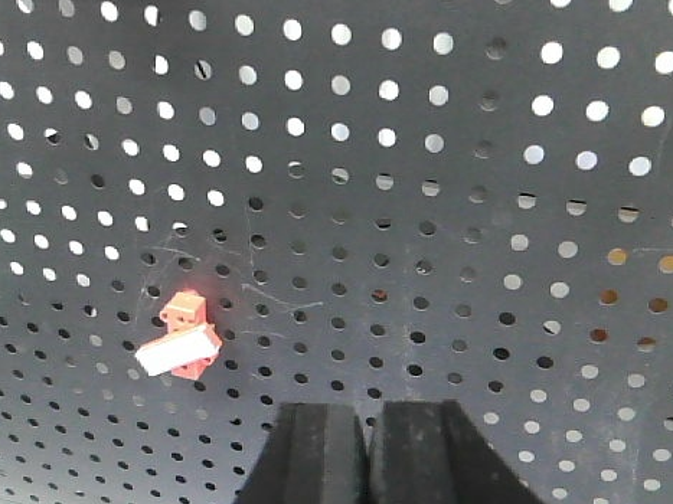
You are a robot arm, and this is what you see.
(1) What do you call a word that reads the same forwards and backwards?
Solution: It's called a palindrome, like "level".
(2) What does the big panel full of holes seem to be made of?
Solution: Probably painted metal
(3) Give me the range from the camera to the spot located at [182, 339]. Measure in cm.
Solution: The depth of the spot located at [182, 339] is 28.5 cm.
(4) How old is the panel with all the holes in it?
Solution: I can't tell its age from a photo.
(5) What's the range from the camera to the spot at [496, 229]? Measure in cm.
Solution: Relative to the camera, the spot at [496, 229] sits at a depth of 24.2 cm.
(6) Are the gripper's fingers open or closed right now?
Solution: The gripper looks closed, or very nearly so, with its two fingers almost touching.
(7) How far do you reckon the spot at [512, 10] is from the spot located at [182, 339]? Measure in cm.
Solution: The real-world distance between the spot at [512, 10] and the spot located at [182, 339] is approximately 17.2 cm.
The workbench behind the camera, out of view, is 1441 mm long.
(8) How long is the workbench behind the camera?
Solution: 1441 mm
